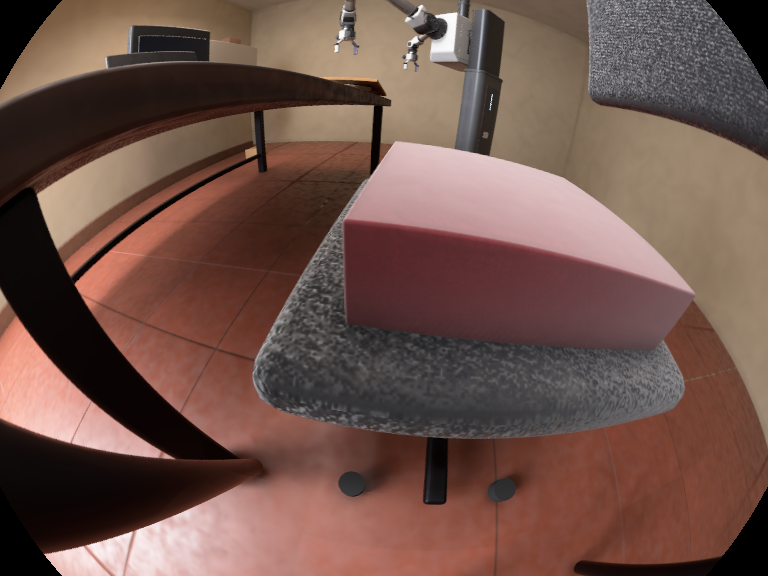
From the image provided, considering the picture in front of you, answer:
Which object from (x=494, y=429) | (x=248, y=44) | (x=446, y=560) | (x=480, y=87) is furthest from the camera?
(x=248, y=44)

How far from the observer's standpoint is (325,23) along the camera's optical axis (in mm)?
2757

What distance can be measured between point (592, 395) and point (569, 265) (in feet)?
0.384

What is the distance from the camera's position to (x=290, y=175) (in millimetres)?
2302

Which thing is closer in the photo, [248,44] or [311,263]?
[311,263]

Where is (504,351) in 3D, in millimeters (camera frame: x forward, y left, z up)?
(190, -97, -51)

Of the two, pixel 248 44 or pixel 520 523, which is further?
pixel 248 44

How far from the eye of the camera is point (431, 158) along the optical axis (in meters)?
0.321

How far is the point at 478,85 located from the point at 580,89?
4.623 meters

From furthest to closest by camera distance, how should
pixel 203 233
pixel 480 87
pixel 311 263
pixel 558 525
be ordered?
pixel 203 233 > pixel 480 87 > pixel 558 525 > pixel 311 263

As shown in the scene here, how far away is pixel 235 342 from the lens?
0.778 m

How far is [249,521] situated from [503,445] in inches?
26.74

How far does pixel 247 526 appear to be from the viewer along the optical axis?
0.360m

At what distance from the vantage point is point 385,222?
5.78 inches

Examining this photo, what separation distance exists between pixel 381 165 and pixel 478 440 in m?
0.686

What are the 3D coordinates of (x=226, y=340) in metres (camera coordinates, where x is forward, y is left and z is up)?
(0.779, 0.547, -0.182)

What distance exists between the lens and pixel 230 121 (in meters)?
3.425

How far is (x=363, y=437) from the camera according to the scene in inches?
23.25

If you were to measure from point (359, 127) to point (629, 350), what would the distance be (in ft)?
16.122

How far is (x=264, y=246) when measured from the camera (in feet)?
4.107

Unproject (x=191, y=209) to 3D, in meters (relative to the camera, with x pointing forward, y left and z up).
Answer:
(1.664, 1.580, 0.644)

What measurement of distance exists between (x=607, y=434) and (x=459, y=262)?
953mm

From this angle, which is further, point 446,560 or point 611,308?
point 446,560
